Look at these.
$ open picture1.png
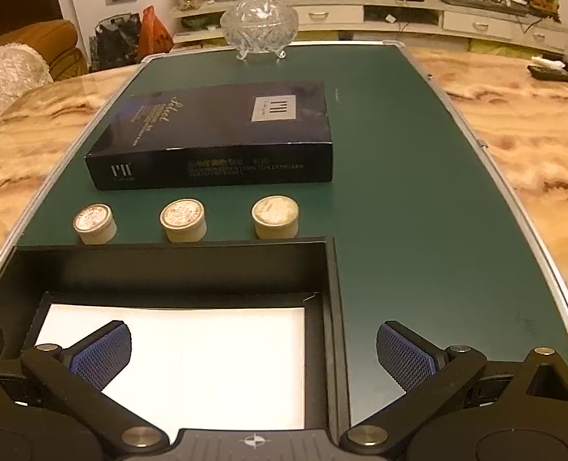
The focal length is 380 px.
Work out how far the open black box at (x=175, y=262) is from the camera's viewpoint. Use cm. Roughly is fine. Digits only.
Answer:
28
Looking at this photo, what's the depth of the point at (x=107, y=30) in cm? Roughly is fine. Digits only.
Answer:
186
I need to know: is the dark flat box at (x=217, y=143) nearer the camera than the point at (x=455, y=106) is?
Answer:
yes
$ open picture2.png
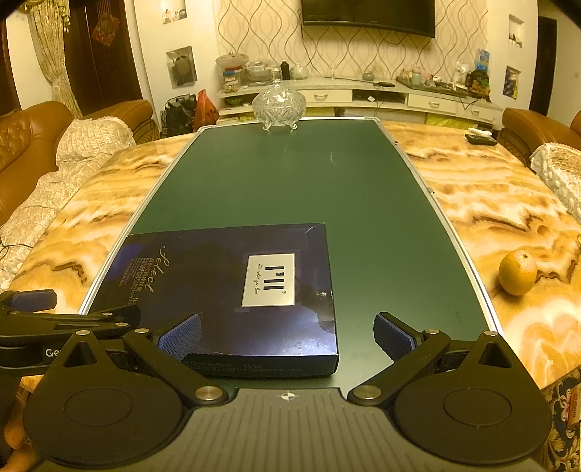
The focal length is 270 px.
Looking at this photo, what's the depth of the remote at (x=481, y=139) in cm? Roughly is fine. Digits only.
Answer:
69
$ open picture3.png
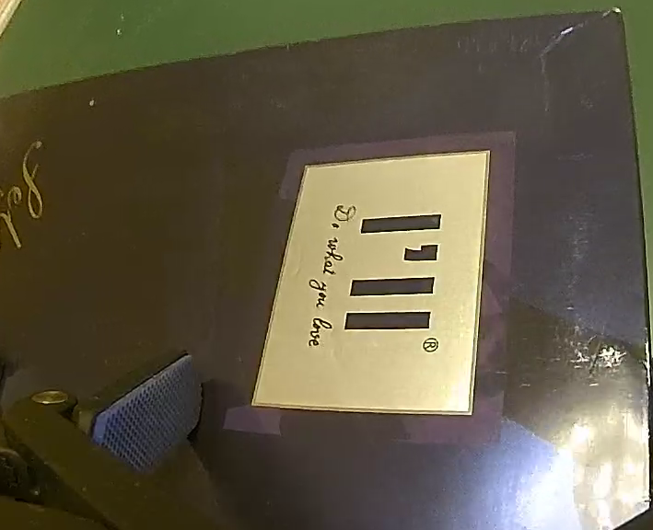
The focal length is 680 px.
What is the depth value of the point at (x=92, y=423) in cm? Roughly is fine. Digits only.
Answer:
10
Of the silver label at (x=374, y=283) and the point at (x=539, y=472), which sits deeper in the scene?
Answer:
silver label at (x=374, y=283)
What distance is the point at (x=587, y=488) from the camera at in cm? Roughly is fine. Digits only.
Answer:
11
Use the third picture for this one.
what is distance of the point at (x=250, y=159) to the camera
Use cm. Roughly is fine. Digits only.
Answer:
17
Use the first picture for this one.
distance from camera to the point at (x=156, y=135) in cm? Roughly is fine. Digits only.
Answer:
41
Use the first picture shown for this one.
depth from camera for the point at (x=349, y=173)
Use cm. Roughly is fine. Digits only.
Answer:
42
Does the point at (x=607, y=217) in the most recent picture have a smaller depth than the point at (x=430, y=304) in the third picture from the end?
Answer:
yes
